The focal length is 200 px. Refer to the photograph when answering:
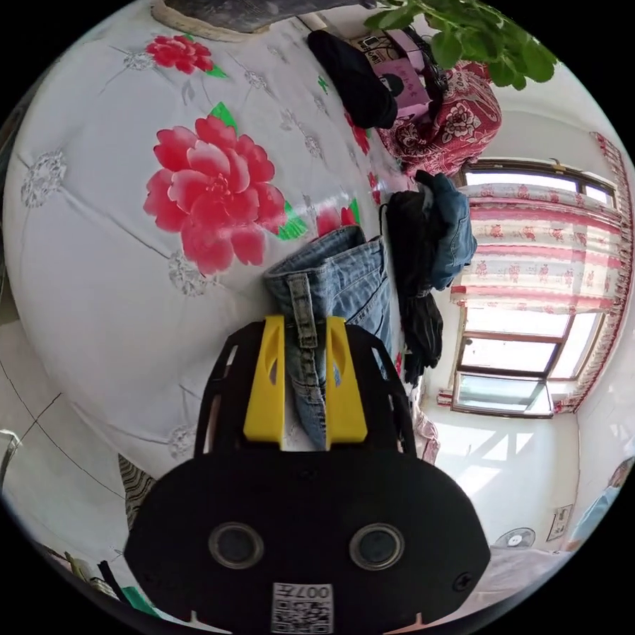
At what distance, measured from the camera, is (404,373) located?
879mm

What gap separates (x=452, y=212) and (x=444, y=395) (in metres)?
2.857

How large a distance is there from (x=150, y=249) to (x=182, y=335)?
2.25 inches

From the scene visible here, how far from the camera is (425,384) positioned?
2.542 metres

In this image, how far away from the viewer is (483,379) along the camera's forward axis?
218.5 cm

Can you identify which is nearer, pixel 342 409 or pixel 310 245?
pixel 342 409

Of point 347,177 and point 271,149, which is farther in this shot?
point 347,177

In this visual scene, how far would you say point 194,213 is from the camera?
0.108 meters

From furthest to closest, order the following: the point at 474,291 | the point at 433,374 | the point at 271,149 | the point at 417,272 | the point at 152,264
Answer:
the point at 433,374 > the point at 474,291 > the point at 417,272 > the point at 271,149 > the point at 152,264

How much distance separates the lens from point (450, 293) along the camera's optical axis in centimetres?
164.2

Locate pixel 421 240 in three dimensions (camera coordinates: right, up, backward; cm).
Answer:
(28.3, 20.9, -47.4)

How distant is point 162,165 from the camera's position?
0.080m

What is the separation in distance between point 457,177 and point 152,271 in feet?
6.688

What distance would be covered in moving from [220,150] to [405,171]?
1043mm

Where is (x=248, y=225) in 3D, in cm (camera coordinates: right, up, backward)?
(-5.7, 7.7, -14.9)

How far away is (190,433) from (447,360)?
2.790 m

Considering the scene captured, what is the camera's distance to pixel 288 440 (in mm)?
199

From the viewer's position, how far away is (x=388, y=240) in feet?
1.641

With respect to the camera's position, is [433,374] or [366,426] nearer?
[366,426]

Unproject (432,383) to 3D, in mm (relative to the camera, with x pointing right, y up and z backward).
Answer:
(1654, -942, -2494)

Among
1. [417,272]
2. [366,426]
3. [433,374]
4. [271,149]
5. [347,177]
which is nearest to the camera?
[366,426]

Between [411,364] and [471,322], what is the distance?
1.869 m

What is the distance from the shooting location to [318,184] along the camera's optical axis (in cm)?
22.5
